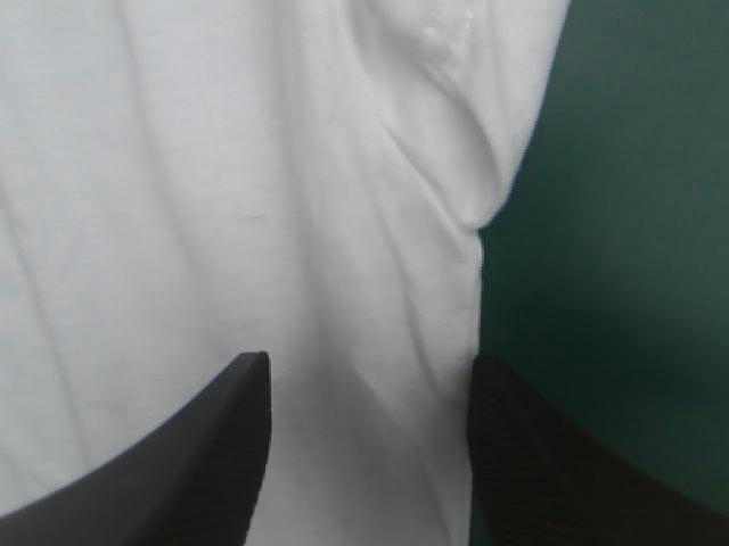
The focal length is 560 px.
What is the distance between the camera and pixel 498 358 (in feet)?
0.410

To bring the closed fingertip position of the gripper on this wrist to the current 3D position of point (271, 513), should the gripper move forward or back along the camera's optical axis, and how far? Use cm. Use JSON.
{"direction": "forward", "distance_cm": 2.6}

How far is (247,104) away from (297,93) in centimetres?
1.3

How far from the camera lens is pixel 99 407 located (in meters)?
0.156

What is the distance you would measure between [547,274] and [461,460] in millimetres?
48

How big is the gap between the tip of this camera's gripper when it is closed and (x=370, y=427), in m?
0.019

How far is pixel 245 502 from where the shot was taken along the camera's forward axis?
0.103 metres

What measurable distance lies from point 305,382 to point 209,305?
0.031 metres

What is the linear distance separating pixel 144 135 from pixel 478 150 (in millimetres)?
82

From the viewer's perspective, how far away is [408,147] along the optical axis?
123 mm

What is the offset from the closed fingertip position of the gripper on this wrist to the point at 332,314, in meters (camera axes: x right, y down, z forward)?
(-0.009, -0.016, 0.012)

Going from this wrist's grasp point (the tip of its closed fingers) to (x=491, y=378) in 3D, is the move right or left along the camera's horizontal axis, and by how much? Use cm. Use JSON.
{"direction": "right", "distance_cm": 2.3}

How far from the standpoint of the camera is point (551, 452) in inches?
3.23

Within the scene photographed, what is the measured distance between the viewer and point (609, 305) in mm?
118

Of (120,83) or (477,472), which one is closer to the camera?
(477,472)

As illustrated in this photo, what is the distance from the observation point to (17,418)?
0.162m

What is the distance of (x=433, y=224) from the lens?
0.408 ft

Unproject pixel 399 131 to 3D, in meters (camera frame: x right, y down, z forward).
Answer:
(0.008, -0.025, 0.123)

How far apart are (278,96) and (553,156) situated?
0.204 feet

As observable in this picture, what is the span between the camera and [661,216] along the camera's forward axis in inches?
4.43

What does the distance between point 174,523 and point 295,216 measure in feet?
0.255

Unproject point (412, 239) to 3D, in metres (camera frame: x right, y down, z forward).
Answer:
(0.011, -0.002, 0.126)

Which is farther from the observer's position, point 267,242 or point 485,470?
point 267,242

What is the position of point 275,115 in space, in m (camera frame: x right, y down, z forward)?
(-0.021, -0.031, 0.131)
